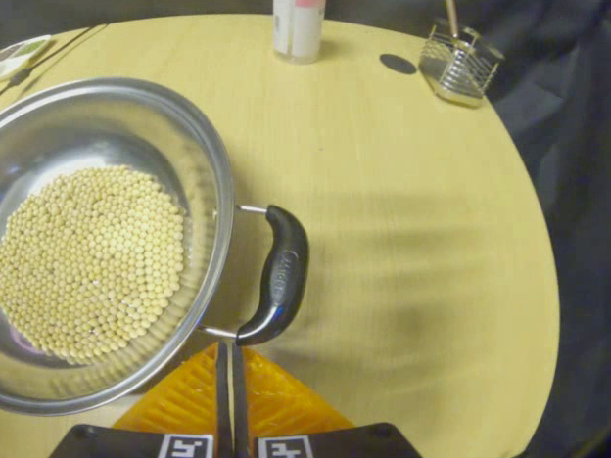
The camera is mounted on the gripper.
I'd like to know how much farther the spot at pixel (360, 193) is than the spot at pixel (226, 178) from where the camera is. 108 mm
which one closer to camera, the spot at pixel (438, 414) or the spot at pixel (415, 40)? The spot at pixel (438, 414)
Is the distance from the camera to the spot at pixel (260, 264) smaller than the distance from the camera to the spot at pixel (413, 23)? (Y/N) Y
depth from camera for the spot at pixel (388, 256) 243 mm
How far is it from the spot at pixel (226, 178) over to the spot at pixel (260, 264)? 86 mm
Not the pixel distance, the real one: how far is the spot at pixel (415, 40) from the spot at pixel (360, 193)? 437 mm
